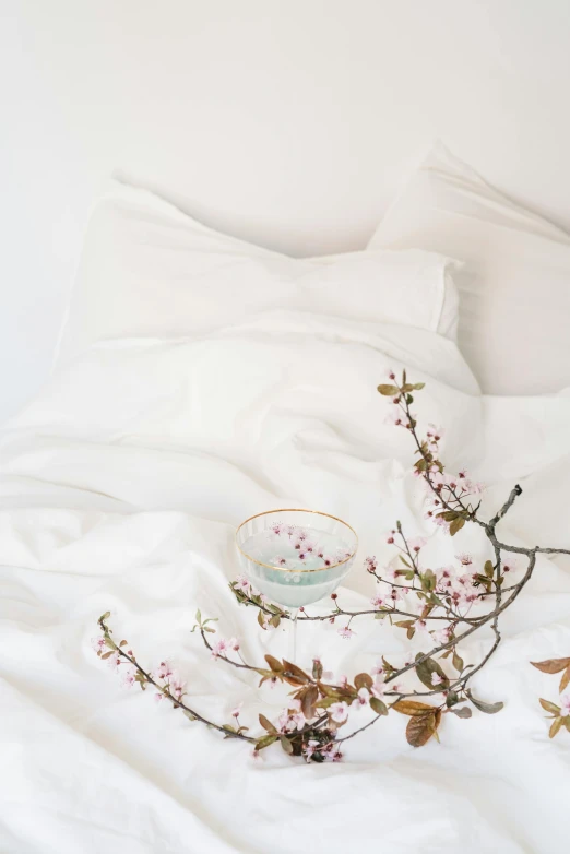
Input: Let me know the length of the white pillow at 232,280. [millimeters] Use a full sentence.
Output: The real-world length of the white pillow at 232,280 comes to approximately 552 mm.
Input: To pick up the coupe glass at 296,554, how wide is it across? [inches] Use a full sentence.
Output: Measured across, the coupe glass at 296,554 comes to 3.8 in.
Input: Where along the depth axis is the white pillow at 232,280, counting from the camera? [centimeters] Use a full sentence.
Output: Relative to the camera, the white pillow at 232,280 sits at a depth of 159.2 cm.
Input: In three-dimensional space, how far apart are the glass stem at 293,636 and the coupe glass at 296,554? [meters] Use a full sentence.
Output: Taking depth into account, the glass stem at 293,636 and the coupe glass at 296,554 are 0.083 m apart.
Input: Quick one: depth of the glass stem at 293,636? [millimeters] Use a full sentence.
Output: The glass stem at 293,636 lies at roughly 969 mm from the camera.
